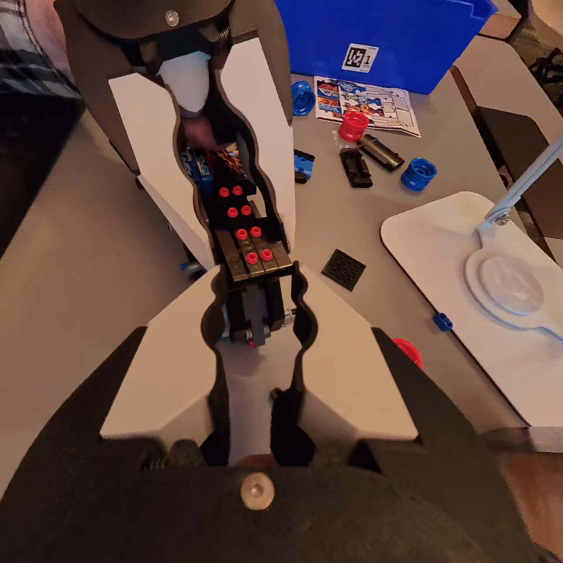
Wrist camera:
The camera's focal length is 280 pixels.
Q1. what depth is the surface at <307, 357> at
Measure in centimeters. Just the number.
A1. 8.1

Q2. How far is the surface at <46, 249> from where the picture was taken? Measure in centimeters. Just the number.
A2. 21.4

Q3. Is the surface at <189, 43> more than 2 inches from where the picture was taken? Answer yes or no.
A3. Yes.

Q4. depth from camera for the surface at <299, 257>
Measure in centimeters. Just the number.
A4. 26.4

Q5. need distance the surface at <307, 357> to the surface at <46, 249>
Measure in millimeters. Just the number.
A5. 241

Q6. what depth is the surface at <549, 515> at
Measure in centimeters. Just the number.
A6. 13.6

